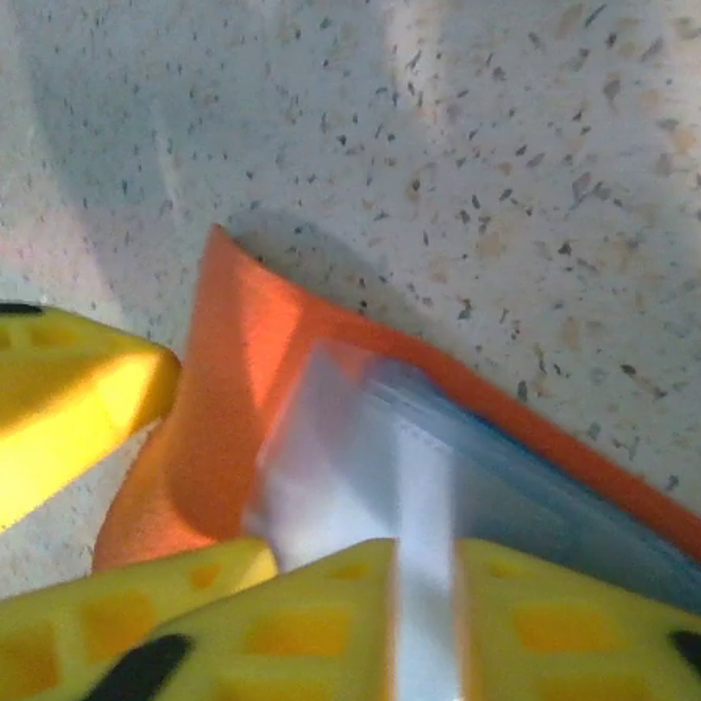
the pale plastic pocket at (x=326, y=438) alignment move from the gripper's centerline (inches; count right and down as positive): (-0.7, -0.2)
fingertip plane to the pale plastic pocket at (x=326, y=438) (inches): 1.1
